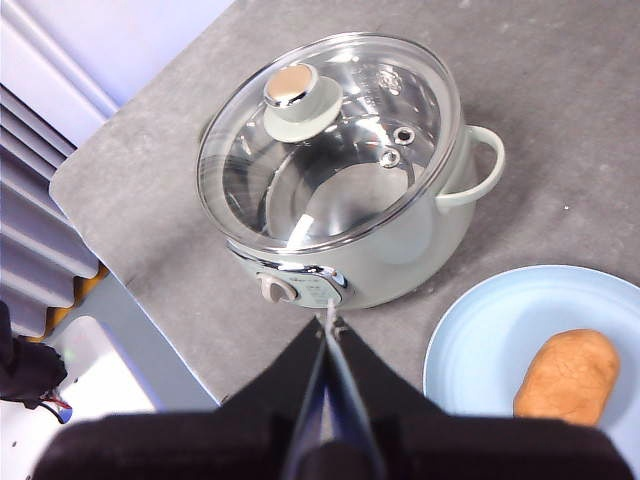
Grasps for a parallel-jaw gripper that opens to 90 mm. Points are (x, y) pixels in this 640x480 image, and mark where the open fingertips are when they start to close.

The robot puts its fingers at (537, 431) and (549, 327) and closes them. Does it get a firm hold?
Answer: Yes

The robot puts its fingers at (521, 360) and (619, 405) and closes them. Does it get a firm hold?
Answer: Yes

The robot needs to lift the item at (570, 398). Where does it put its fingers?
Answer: [[517, 358], [623, 409]]

